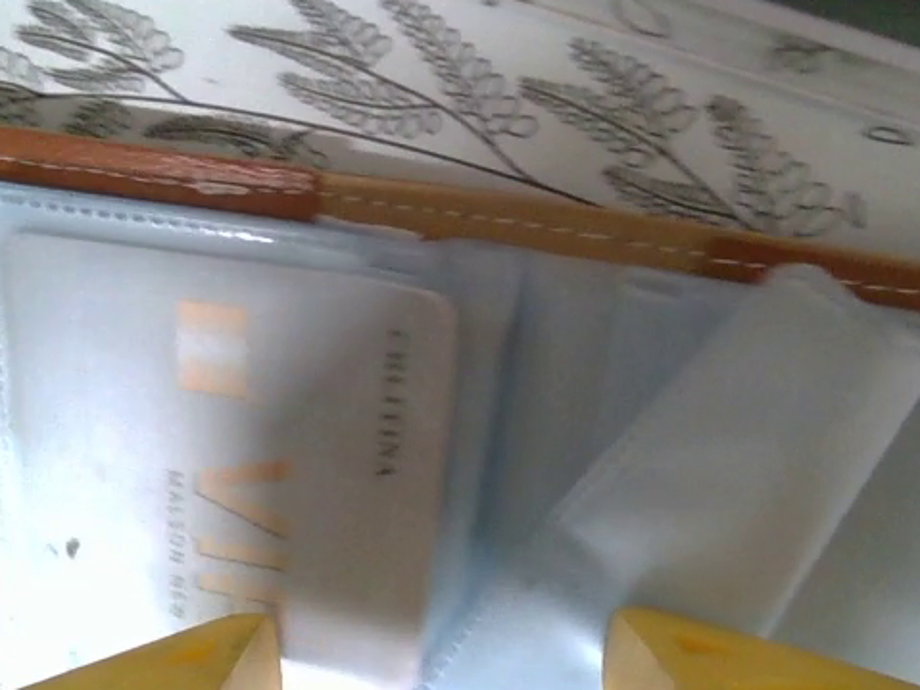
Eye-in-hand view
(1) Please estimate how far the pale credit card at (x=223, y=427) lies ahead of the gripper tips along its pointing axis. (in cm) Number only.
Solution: 0.9
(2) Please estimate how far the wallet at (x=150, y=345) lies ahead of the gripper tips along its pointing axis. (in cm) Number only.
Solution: 1.2
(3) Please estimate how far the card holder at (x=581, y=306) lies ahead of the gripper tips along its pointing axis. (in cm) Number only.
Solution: 0.9
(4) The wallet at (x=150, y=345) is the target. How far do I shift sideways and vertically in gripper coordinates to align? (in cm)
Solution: 3.5 to the left and 3.6 up
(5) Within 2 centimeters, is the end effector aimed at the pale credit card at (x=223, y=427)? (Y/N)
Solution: N
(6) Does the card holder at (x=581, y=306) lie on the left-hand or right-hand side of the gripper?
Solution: right
